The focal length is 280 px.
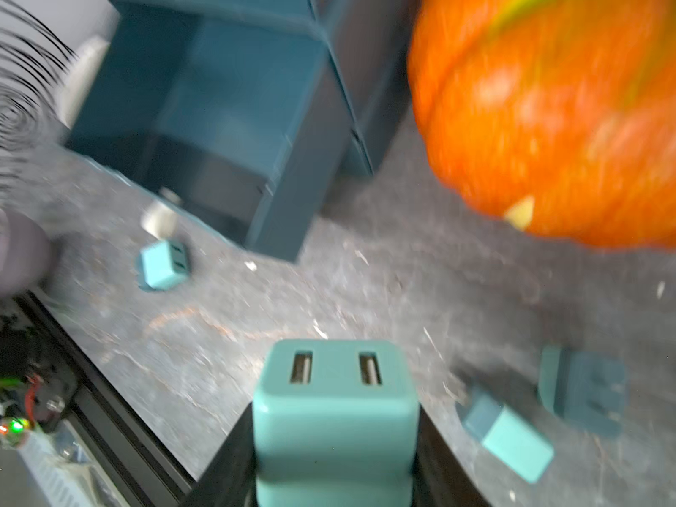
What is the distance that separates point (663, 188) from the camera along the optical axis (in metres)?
0.119

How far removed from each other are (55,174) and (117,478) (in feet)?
1.333

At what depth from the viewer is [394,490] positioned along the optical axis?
0.070 meters

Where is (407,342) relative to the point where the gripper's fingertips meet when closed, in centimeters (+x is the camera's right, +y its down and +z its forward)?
(5.8, 1.8, 13.9)

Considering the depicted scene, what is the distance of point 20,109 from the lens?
47.0cm

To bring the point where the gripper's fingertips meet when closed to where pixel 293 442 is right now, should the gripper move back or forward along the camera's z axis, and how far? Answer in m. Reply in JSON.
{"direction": "back", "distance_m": 0.031}

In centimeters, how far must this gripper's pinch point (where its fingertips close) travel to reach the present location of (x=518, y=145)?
13.7

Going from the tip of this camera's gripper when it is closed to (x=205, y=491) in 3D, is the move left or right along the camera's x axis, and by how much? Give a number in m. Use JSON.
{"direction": "left", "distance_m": 0.027}

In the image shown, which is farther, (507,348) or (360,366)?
(507,348)

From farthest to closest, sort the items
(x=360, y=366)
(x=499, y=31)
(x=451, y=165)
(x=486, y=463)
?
(x=486, y=463)
(x=451, y=165)
(x=499, y=31)
(x=360, y=366)

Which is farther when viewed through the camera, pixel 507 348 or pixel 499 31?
pixel 507 348

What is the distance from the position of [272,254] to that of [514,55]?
149 millimetres

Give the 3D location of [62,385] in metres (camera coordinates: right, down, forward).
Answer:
(-0.319, 0.142, 0.321)

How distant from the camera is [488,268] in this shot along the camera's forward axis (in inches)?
8.94

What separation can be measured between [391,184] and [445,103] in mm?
110

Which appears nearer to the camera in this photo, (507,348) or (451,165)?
(451,165)

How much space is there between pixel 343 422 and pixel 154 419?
0.323 m

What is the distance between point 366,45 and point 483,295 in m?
0.183

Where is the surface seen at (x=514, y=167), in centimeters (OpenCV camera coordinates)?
(8.7, -4.0, 14.1)

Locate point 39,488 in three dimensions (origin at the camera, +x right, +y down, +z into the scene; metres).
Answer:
(-0.336, 0.247, 0.313)

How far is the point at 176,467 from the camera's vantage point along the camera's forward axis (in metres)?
0.273

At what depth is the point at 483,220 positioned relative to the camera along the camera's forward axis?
0.235m

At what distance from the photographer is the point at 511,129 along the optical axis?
0.134 metres

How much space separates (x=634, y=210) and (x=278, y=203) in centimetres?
16.6

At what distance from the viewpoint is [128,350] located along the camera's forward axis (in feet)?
1.038

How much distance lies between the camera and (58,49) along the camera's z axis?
1.571ft

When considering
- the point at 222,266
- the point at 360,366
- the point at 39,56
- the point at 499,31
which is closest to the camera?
the point at 360,366
